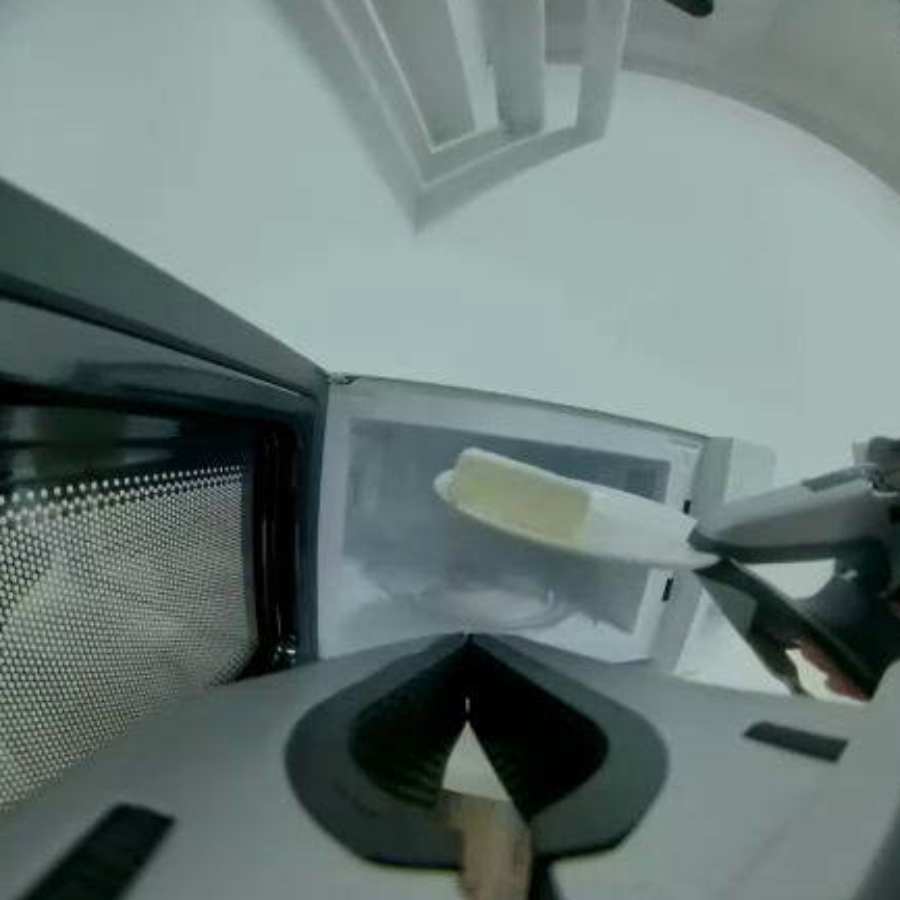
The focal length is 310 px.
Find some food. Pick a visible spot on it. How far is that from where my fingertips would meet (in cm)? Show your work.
Where the fingertips would meet: at (484, 627), depth ≈ 11.0 cm
Food: at (524, 499), depth ≈ 11.4 cm
Forward = object depth − fingertip depth = 11.4 − 11.0 = 0.4 cm
Right of the fingertips ≈ 1.5 cm
Down from the fingertips ≈ -4.7 cm
Distance = √(forward² + right² + down²) = √(0.4² + 1.5² + (-4.7)²) = 4.9 cm
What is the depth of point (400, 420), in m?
0.225
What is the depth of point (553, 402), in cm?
23.2
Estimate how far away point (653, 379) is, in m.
0.570
